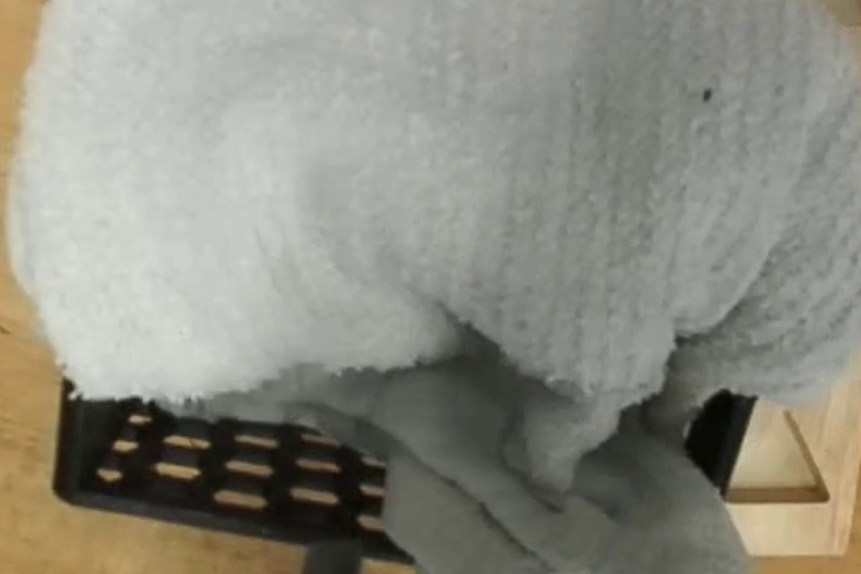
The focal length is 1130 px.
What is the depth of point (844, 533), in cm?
36.9
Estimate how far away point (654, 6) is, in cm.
18.5
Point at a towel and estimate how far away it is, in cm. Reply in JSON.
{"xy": [451, 195], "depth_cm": 18.2}
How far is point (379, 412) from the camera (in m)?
0.229
